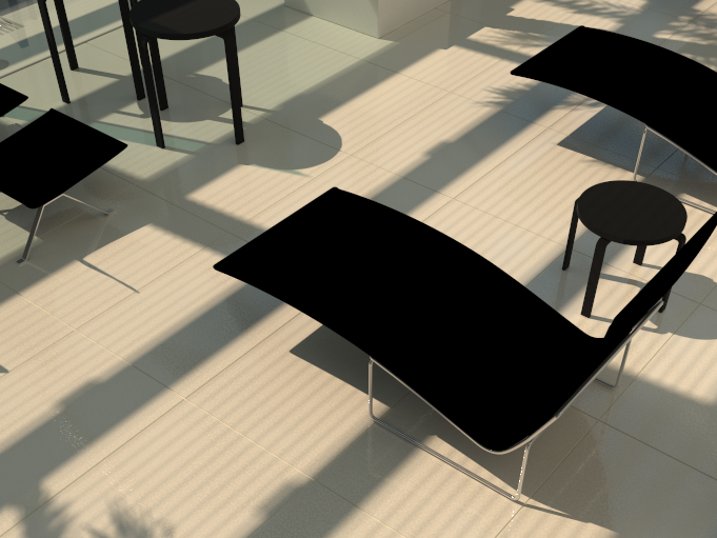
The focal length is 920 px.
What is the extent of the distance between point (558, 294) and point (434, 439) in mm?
1320

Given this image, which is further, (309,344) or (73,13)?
(73,13)

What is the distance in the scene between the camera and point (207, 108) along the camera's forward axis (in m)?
6.77

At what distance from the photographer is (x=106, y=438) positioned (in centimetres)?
423

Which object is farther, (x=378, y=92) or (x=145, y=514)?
(x=378, y=92)

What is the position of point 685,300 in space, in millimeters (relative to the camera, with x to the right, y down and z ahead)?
(1791, 173, 5036)

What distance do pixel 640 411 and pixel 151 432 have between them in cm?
234

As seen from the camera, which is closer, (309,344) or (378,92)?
(309,344)

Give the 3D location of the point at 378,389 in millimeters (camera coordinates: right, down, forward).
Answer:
(98, 586, 4484)

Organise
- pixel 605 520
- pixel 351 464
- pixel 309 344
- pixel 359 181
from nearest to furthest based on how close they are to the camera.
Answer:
pixel 605 520
pixel 351 464
pixel 309 344
pixel 359 181

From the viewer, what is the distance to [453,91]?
6.99 metres

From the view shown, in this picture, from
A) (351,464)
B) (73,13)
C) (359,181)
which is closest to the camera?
(351,464)

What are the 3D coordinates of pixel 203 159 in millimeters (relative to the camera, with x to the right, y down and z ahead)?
(-1005, -691, 6226)

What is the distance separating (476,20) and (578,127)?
72.4 inches

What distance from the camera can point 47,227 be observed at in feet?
18.4

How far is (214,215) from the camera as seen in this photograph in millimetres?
5707

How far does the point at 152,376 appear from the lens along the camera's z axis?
15.0ft

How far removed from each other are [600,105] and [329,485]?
398cm

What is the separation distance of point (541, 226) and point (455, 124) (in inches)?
51.1

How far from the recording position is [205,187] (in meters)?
5.95

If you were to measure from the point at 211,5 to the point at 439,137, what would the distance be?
5.49 ft

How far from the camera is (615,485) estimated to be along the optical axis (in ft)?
13.0

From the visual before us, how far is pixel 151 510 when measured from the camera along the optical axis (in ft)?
12.7
